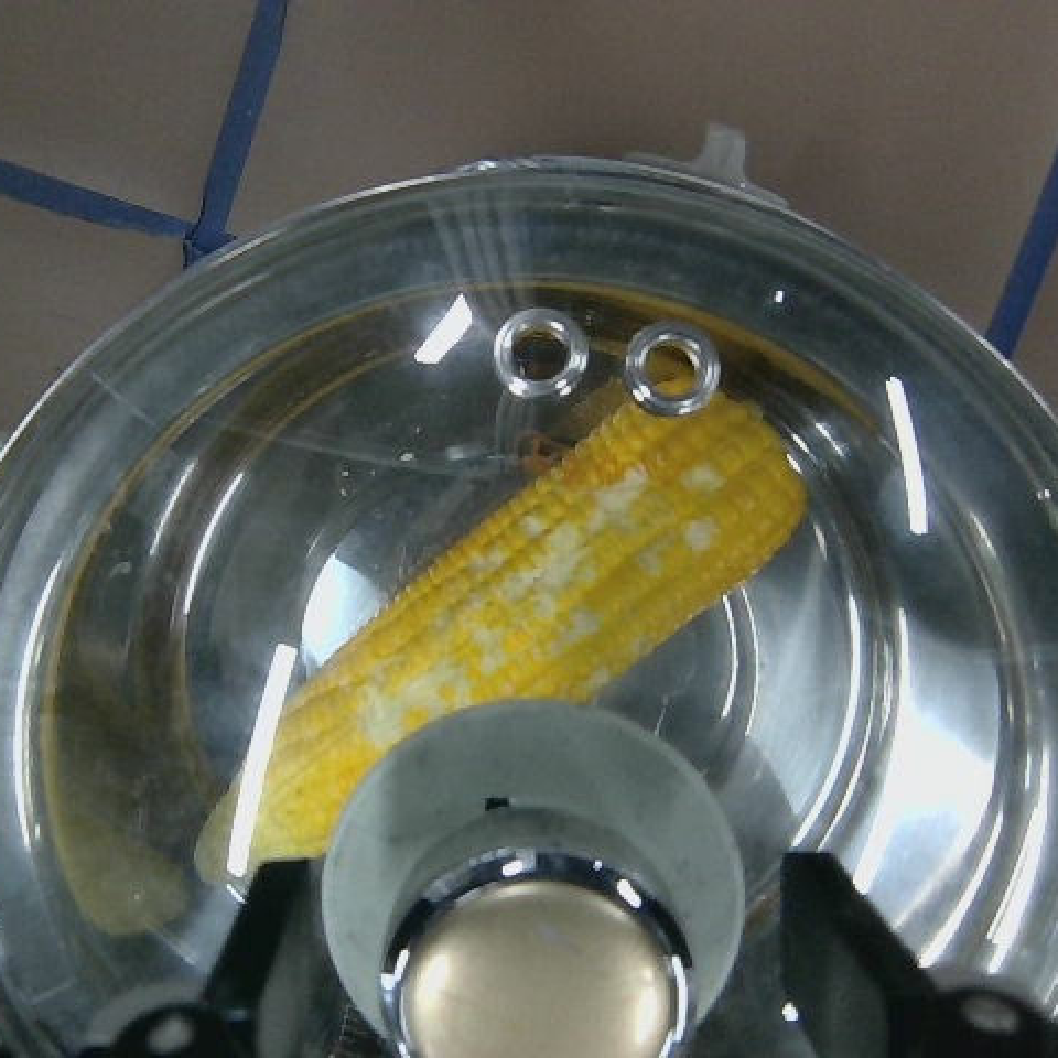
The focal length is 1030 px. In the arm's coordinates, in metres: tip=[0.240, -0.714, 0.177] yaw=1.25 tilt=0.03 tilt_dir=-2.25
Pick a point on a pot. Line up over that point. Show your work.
Pot: pixel (915, 695)
Spot straight below the gripper: (542, 897)
Offset right in the picture ≈ 0.095 m
Offset up in the picture ≈ 0.005 m
Picture right, in the arm's axes = (cos(yaw), sin(yaw)) = (cos(1.25), sin(1.25)) = (0.315, 0.949)
Picture up, in the arm's axes = (-sin(yaw), cos(yaw)) = (-0.949, 0.315)
Move = offset right · picture right + offset up · picture up = 0.095 · (0.315, 0.949) + 0.005 · (-0.949, 0.315) = (0.025, 0.092) m
Target = tip + move = (0.240, -0.714) + (0.025, 0.092) = (0.265, -0.622) m
Length of the move = √(0.025² + 0.092²) = 0.095 m
Already lined up (within 0.02 m)? 0.095 ≥ 0.02, so no
